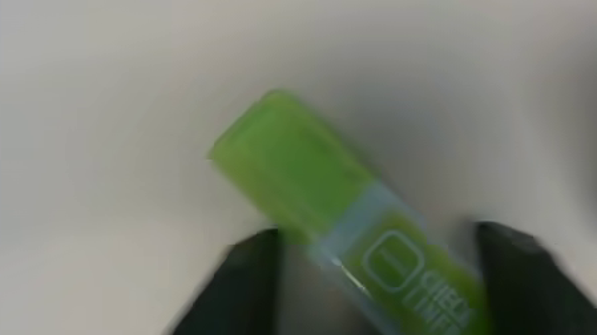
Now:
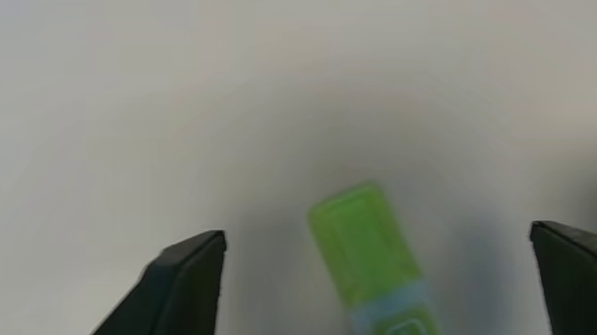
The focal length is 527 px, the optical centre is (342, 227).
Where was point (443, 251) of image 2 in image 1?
[422, 149]
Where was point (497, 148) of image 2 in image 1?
[487, 17]
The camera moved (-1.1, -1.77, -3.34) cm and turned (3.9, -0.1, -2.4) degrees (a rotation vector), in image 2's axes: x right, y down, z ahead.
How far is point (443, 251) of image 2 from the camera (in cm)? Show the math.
In image 1: (422, 149)
Lens distortion: small
Corrected for the turn = (422, 149) rotated by (-3.9, 0.1, 2.4) degrees = (425, 189)
Parallax in y = 189 - 251 = -62 px
Pixels from centre = 189 - 227 = -38 px
Depth = (focal length × move down - pixels from centre × move ahead) / parallax = (527 × (-1.77) - (-38) × (-3.34)) / (-62) = (-932.79 - 126.92) / (-62) = -1059.71 / (-62) = 17.1 cm
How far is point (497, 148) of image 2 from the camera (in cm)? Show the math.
In image 1: (487, 17)
Lens distortion: small
Corrected for the turn = (487, 17) rotated by (-3.9, 0.1, 2.4) degrees = (492, 63)
Parallax in y = 63 - 148 = -85 px
Pixels from centre = 63 - 227 = -164 px
Depth = (focal length × move down - pixels from centre × move ahead) / parallax = (527 × (-1.77) - (-164) × (-3.34)) / (-85) = (-932.79 - 547.76) / (-85) = -1480.55 / (-85) = 17.4 cm
